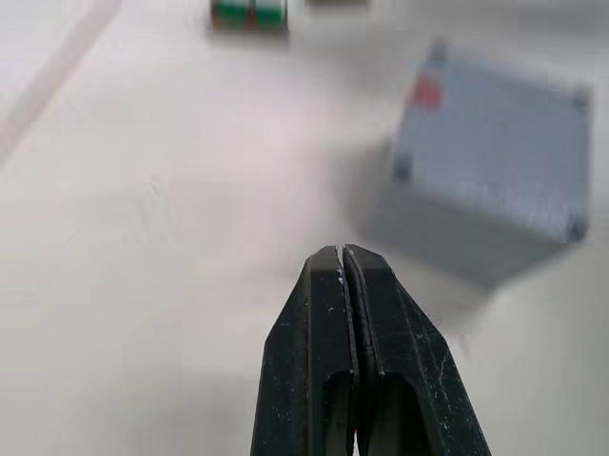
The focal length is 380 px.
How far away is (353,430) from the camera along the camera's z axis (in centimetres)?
6.2

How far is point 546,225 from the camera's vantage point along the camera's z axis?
0.13m

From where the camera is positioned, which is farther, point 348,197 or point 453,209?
point 348,197

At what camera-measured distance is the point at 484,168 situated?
0.449ft

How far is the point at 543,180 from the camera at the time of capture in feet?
0.45

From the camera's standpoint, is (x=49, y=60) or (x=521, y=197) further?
(x=49, y=60)

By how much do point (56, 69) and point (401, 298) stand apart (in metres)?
0.24

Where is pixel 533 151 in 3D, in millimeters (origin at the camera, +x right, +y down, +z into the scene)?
(88, -30, 143)

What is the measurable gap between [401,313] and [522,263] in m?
0.11

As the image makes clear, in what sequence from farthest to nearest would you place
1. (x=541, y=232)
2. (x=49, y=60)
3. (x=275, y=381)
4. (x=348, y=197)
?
(x=49, y=60), (x=348, y=197), (x=541, y=232), (x=275, y=381)

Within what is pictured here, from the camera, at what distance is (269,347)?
6.4cm

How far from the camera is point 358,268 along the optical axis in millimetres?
77

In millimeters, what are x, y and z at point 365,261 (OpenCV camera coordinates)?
(13, 7, 79)

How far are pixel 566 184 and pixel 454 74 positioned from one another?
2.49 inches

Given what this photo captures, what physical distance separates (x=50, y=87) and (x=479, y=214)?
23.1 centimetres

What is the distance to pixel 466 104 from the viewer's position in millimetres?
151

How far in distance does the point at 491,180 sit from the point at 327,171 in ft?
0.26

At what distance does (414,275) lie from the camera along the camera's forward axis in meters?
0.17

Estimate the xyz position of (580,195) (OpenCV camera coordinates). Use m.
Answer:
(0.102, -0.013, 0.135)

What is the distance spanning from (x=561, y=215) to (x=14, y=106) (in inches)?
10.43

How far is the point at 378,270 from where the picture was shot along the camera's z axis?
7.5cm

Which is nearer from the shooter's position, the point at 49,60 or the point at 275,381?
the point at 275,381

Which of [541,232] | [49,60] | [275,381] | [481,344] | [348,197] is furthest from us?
[49,60]
